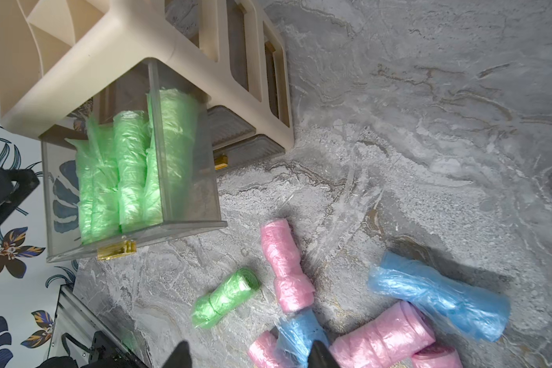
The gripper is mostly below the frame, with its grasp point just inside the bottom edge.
Input: How much farther forward along the gripper's axis is the green roll at [238, 287] than the fingertips (m)?
Output: 0.202 meters
Input: Relative to the TCP, is the pink roll at [386, 340] off to the right?
Output: yes
Input: In which direction and by how much should the end effector translate sideways to align with the green roll at [238, 287] (m)?
Output: left by 0.020 meters
